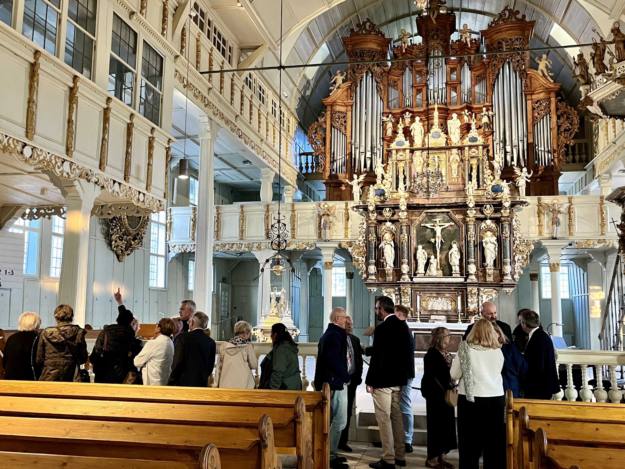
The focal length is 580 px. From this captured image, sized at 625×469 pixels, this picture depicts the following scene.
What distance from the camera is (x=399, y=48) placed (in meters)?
19.8

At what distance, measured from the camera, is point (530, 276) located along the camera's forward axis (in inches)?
768

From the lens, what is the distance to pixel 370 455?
20.8 feet

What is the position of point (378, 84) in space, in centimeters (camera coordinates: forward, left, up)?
(1966, -224, 509)

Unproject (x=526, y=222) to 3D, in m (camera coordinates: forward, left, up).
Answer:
(16.75, -6.19, 0.35)

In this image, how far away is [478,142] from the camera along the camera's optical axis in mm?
15266

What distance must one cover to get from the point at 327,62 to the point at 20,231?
40.0ft

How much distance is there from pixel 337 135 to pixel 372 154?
1.43 meters

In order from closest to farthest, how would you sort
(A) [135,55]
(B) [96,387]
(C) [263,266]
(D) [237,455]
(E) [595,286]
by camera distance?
1. (D) [237,455]
2. (B) [96,387]
3. (A) [135,55]
4. (C) [263,266]
5. (E) [595,286]

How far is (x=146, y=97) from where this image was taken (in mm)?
11422

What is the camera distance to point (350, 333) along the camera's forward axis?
6930 millimetres

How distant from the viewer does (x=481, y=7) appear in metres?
21.0

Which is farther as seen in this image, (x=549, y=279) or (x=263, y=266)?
(x=549, y=279)

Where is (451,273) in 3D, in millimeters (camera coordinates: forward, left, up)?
(14812, -3548, -994)

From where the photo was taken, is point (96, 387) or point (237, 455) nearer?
point (237, 455)

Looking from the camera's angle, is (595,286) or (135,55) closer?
(135,55)

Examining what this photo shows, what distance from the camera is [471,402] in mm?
5141

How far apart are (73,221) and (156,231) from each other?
9729 millimetres

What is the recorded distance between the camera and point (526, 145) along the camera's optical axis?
18266 millimetres

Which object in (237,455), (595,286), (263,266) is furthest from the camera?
(595,286)

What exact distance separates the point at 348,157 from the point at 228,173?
18.0 ft

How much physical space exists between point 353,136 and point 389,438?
47.9 feet

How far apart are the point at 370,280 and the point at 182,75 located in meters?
6.88
